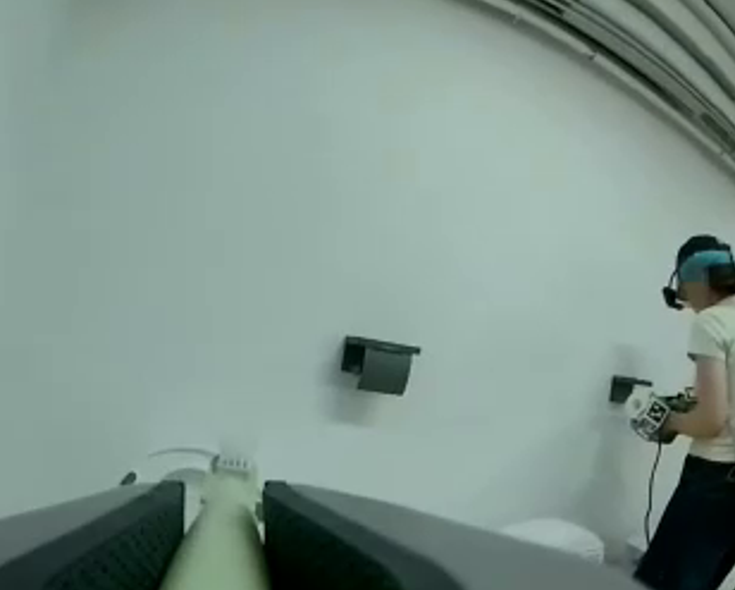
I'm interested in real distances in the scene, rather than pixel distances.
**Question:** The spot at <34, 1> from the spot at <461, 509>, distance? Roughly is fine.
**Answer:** Between the spot at <34, 1> and the spot at <461, 509>, the distance is 189 cm.

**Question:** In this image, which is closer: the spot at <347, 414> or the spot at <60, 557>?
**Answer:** Weighing the spot at <347, 414> against the spot at <60, 557> for camera distance, the nearer is the spot at <60, 557>.

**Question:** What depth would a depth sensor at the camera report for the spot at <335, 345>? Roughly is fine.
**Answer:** The spot at <335, 345> has a depth from the camera of 92 cm.

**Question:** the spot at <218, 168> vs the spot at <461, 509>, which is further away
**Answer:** Checking the spot at <218, 168> against the spot at <461, 509>, the farther from the camera turns out to be the spot at <461, 509>.

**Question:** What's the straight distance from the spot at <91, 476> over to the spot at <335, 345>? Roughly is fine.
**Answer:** From the spot at <91, 476> to the spot at <335, 345> it is 72 cm.

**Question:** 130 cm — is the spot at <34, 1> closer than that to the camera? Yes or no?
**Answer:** yes

